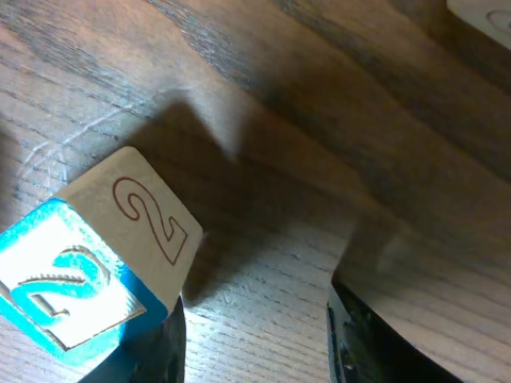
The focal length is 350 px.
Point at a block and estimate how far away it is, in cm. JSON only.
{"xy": [80, 272], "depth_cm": 6.1}
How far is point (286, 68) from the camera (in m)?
0.073
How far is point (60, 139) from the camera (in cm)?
8.4
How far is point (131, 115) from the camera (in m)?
0.080
